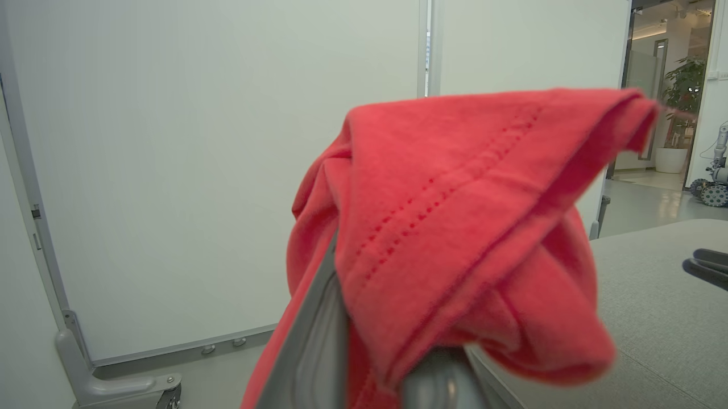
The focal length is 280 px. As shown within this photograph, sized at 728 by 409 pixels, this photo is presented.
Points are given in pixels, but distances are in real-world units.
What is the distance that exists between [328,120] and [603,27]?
4.032 ft

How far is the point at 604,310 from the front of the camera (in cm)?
46.6

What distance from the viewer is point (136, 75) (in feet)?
1.946

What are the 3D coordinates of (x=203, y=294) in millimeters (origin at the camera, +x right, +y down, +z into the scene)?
(-441, 274, 747)

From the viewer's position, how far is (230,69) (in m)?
0.661

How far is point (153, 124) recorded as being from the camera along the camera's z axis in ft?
2.052

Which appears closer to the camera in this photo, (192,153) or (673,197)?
(192,153)

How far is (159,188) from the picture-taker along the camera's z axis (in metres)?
0.658

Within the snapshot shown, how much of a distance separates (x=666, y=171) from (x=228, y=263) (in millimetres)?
5613

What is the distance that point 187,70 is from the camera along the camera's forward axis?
62.8 cm

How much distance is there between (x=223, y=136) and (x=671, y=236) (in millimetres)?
1227

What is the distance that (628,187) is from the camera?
3269 mm

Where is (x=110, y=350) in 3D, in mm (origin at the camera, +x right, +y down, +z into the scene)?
(-666, 407, 683)

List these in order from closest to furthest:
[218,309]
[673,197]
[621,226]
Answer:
[218,309], [621,226], [673,197]

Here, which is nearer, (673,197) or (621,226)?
(621,226)

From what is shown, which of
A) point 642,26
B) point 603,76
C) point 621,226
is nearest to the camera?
point 603,76

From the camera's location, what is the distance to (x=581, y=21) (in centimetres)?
105.0

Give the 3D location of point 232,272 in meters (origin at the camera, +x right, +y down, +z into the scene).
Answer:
(-0.368, 0.216, 0.764)

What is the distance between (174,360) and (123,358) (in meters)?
0.126

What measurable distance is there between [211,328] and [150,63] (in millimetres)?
697

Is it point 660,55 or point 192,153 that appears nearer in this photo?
point 192,153

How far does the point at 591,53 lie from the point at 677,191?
331.1 cm

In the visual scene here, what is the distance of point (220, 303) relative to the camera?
2.525 feet
